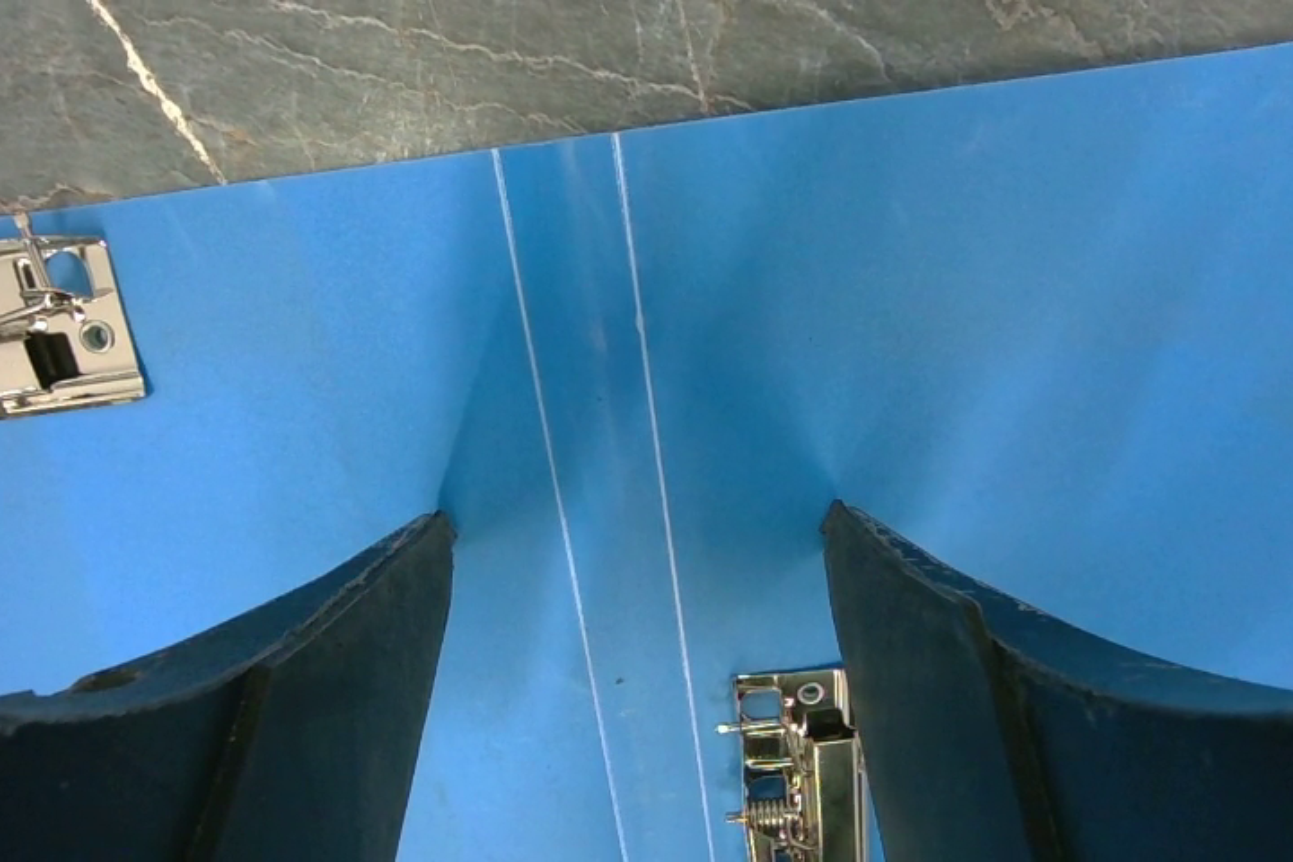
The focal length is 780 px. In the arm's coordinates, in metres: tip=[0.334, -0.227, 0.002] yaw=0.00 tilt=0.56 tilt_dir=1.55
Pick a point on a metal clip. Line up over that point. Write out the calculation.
Metal clip: at (29, 351)
Where the gripper would land: (637, 529)
Error right in the picture ≈ -0.106 m
Error up in the picture ≈ 0.036 m
Picture right, in the arm's axes = (cos(yaw), sin(yaw)) = (cos(0.00), sin(0.00)) = (1.000, 0.000)
Picture up, in the arm's axes = (-sin(yaw), cos(yaw)) = (0.000, 1.000)
Move = error right × picture right + error up × picture up = -0.106 × (1.000, 0.000) + 0.036 × (0.000, 1.000) = (-0.106, 0.036) m
New position = tip + move = (0.334, -0.227) + (-0.106, 0.036) = (0.228, -0.191) m
Distance to move = √((-0.106)² + 0.036²) = 0.112 m
Lined up already (within 0.02 m)? 0.112 ≥ 0.02, so no
